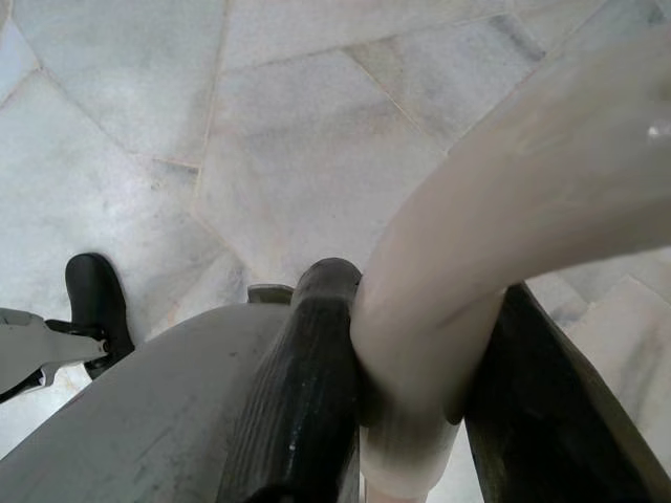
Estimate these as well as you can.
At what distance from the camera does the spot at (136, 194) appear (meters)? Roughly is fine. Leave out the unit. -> 0.61
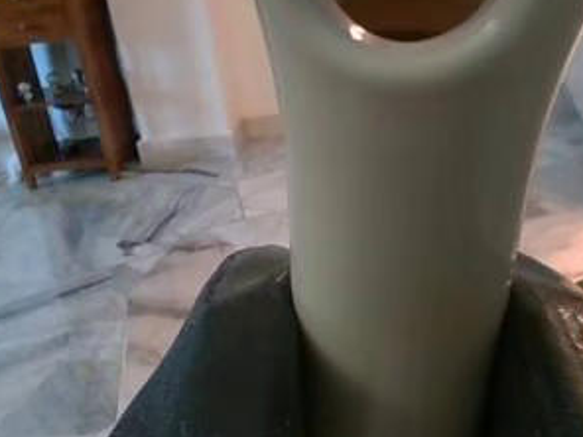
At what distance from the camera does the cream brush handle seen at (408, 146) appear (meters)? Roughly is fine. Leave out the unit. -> 0.06
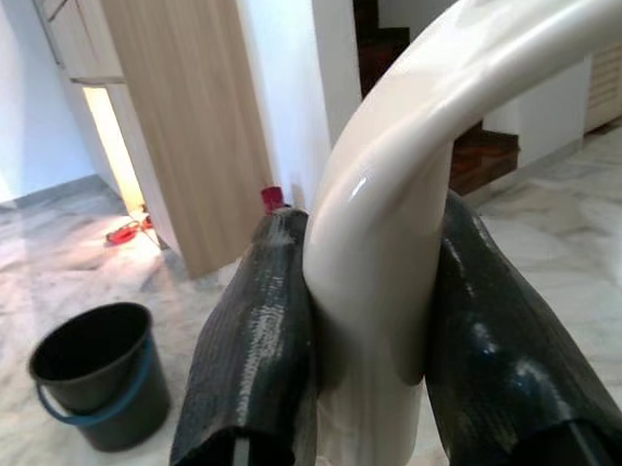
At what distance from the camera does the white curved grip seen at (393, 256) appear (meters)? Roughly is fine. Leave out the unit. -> 0.06
